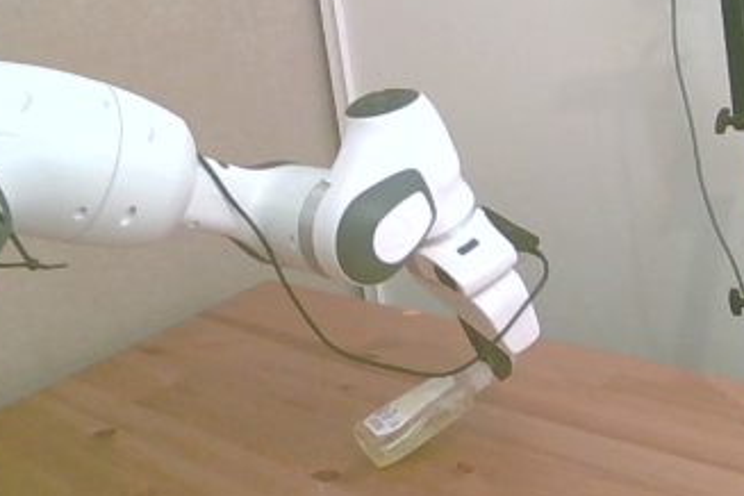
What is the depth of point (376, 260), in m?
0.730
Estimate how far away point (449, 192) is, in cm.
80.6
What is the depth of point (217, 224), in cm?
75.8
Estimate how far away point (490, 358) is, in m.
0.925
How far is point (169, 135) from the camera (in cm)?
58.0
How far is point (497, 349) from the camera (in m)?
0.921
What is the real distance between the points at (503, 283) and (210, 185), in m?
0.273
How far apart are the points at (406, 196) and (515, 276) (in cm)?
14.0
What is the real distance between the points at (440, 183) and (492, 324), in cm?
13.5
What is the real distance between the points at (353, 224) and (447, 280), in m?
0.132
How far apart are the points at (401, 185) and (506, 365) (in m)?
0.294
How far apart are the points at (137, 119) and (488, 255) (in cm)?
35.5
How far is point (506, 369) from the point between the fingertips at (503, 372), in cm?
1.3
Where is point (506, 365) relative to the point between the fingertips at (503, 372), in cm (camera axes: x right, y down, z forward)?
0.1, -1.0, -1.5
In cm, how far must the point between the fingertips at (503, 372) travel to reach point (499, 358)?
3.4
